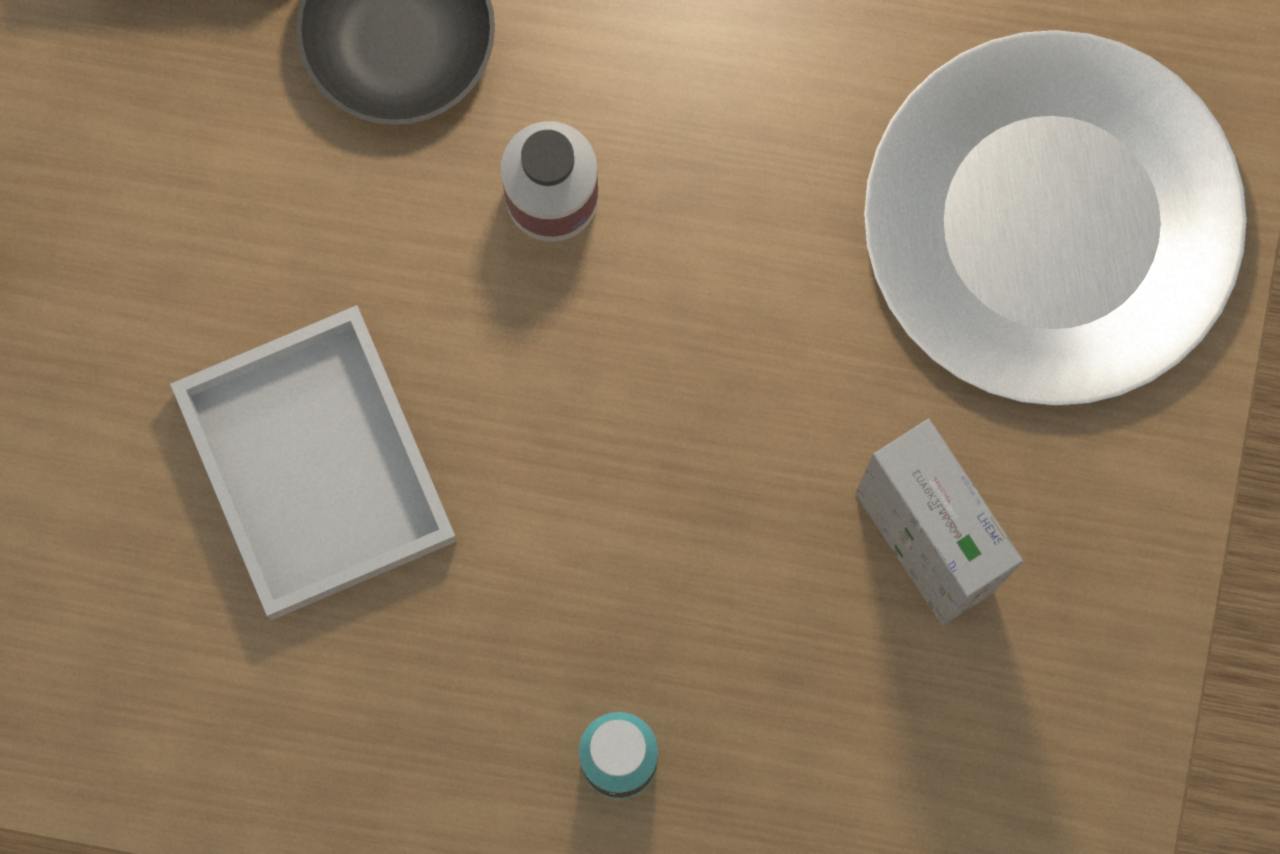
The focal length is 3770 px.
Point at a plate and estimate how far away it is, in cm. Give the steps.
Location: (1055, 217)
Opposite edges: (921, 83), (1189, 351)
Size in pixels = sqrt((1189 - 921)**2 + (351 - 83)**2) = 379 px
Physical size ~ 22.2 cm
Depth = focal length * physical size / size in pixels = 3770 * 22.2 / 379 = 220.8 cm
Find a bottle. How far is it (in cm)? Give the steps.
Location: (618, 755)
Opposite edges: (579, 755), (657, 755)
Size in pixels = 657 - 579 = 78 px
Physical size ~ 4.3 cm
Depth = focal length * physical size / size in pixels = 3770 * 4.3 / 78 = 207.8 cm
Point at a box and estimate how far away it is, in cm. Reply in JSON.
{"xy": [936, 522], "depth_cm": 203.2}
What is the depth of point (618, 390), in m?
2.21
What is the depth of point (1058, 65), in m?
2.23
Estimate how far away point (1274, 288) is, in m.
2.92
